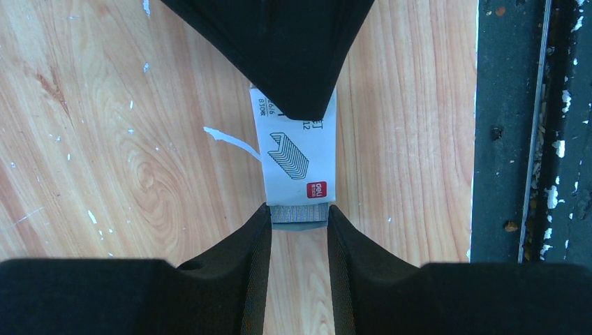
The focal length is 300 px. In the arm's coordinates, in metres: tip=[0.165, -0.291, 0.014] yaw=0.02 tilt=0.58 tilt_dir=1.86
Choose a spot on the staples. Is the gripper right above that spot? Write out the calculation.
Staples: at (299, 214)
Where the gripper would land: (299, 207)
Error right in the picture ≈ 0.002 m
Error up in the picture ≈ 0.003 m
Picture right, in the arm's axes = (cos(yaw), sin(yaw)) = (cos(0.02), sin(0.02)) = (1.000, 0.020)
Picture up, in the arm's axes = (-sin(yaw), cos(yaw)) = (-0.020, 1.000)
Move = error right × picture right + error up × picture up = 0.002 × (1.000, 0.020) + 0.003 × (-0.020, 1.000) = (0.002, 0.003) m
New position = tip + move = (0.165, -0.291) + (0.002, 0.003) = (0.167, -0.288) m
Length of the move = √(0.002² + 0.003²) = 0.004 m
Lined up (within 0.02 m)? 0.004 < 0.02, so yes
